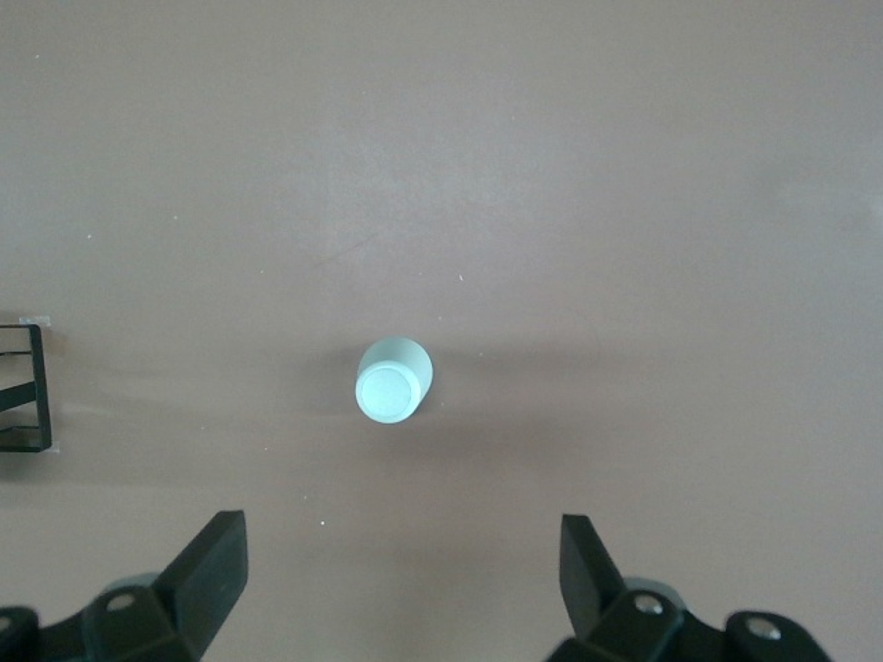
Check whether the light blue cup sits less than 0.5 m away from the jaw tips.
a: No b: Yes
b
